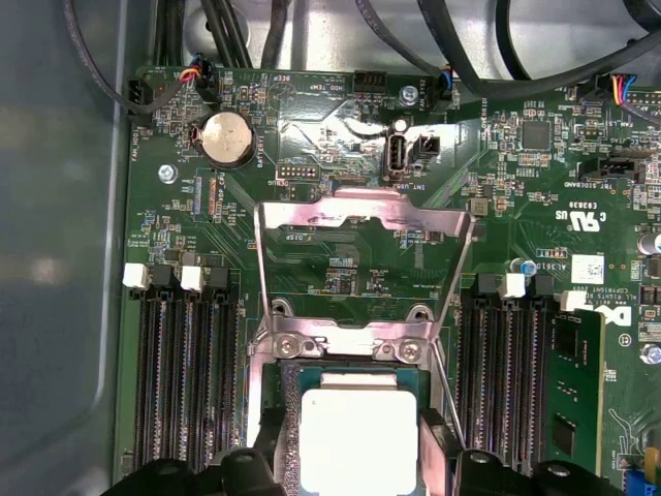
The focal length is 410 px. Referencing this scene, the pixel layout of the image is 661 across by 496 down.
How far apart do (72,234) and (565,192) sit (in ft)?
0.597

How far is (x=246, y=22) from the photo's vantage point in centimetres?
18.1

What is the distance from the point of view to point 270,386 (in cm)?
15.9

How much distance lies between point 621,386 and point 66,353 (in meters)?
0.205

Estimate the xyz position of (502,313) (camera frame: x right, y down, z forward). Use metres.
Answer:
(0.067, 0.024, 0.157)

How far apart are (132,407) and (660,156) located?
0.761 feet

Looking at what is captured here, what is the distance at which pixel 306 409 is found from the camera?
0.490 feet

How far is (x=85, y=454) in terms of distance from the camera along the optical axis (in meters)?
0.146

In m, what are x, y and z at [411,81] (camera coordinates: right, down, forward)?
(0.033, -0.069, 0.164)

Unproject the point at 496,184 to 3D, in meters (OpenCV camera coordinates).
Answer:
(0.067, -0.027, 0.163)

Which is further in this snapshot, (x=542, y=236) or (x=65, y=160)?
(x=542, y=236)

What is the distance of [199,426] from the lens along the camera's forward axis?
0.158 metres

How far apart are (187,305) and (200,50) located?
11.2 cm

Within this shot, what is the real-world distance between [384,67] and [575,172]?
0.292ft

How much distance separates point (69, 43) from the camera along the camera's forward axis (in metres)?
0.128

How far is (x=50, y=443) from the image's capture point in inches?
5.00

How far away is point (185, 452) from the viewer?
0.516 ft

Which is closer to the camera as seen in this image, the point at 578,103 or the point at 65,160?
the point at 65,160

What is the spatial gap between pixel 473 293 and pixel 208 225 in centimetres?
10.4

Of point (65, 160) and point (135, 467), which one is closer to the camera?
point (65, 160)

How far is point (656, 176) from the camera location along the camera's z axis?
0.163 m
